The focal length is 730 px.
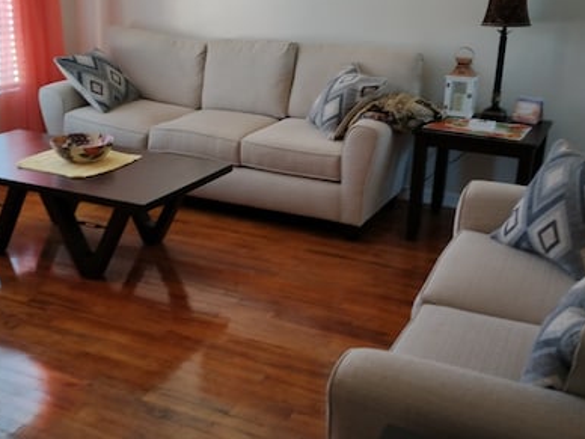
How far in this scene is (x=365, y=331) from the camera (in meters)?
2.92

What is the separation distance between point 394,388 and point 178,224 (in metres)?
2.59

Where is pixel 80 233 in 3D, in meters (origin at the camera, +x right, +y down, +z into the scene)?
(-0.95, 0.06, 3.25)

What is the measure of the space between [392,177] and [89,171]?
1.67 m

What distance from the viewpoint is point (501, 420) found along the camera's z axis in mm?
1445

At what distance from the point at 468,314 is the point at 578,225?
0.59m

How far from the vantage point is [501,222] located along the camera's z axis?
2.82 meters

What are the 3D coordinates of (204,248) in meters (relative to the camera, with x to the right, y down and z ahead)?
(-0.44, 0.14, 3.65)

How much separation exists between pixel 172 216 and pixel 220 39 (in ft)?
4.83

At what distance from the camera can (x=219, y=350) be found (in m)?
2.73

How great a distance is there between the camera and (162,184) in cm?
306

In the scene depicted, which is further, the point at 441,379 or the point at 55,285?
the point at 55,285

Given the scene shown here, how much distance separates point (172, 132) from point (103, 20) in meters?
1.53

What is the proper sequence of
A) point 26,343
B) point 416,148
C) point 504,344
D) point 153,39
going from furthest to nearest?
point 153,39 > point 416,148 > point 26,343 > point 504,344

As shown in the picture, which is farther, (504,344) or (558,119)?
(558,119)

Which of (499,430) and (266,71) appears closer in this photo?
(499,430)

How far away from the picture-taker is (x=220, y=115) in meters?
4.27

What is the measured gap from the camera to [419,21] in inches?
163

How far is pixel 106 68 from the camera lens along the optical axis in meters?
4.45

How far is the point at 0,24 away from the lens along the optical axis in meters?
4.41

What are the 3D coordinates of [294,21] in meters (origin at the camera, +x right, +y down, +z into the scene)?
(0.01, -1.20, 4.44)

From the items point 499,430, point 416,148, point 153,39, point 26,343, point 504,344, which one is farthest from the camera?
point 153,39

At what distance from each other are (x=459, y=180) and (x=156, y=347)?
2282mm
